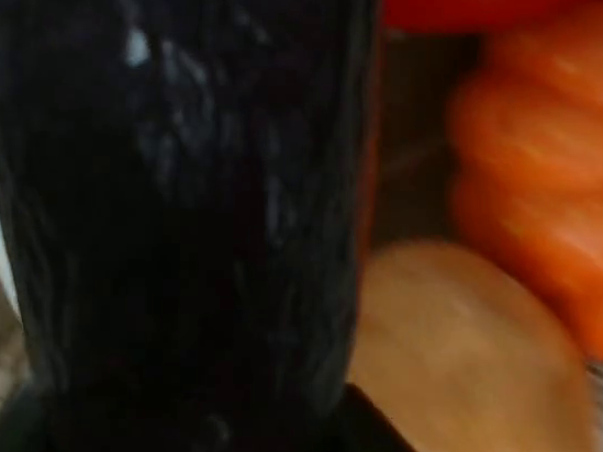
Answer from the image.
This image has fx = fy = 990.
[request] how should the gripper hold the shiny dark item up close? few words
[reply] gently, without bruising the skin
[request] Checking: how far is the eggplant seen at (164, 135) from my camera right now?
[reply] 0.076 m
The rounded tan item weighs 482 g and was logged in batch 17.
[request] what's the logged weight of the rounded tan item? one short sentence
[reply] The rounded tan item weighs 482 g.
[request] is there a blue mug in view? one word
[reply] No
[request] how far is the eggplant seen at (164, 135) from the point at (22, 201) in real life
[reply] 0.015 m
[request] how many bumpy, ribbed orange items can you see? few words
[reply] just one
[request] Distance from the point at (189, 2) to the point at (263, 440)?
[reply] 0.043 m
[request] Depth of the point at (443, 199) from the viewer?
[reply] 0.231 m
